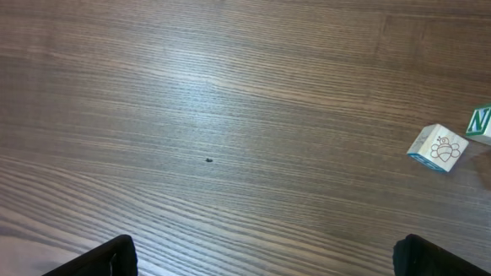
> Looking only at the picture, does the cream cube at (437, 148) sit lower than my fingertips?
No.
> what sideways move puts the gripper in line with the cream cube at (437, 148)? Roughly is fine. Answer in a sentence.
Measured left/right from the fingertips, the cream cube at (437, 148) sits 14 centimeters to the right.
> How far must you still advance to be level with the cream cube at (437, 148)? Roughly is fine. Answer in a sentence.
For the fingertips to be even with the cream cube at (437, 148), the arm must advance 14 centimeters.
